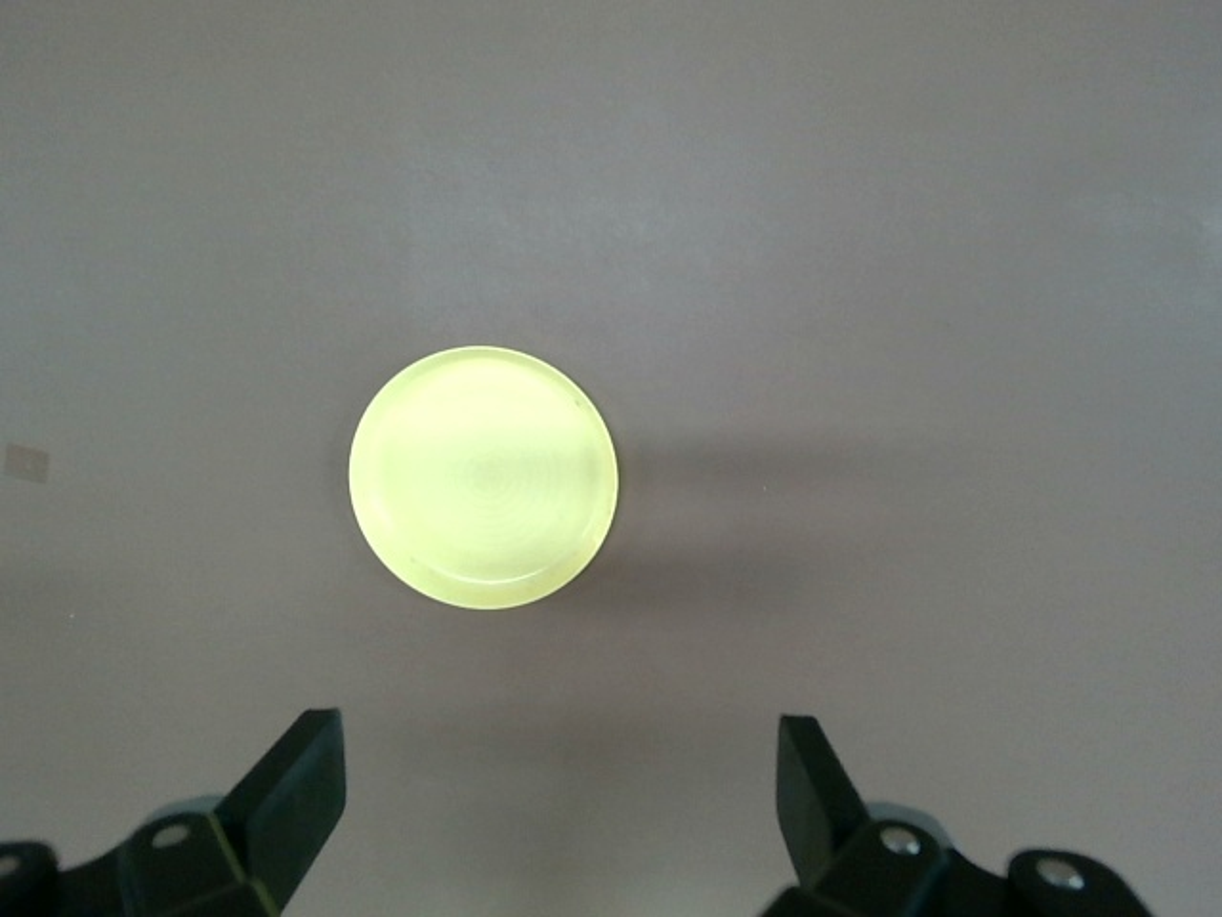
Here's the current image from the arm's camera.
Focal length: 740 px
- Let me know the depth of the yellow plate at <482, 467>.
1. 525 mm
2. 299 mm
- 1
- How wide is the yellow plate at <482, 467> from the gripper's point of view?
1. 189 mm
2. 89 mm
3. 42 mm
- 1
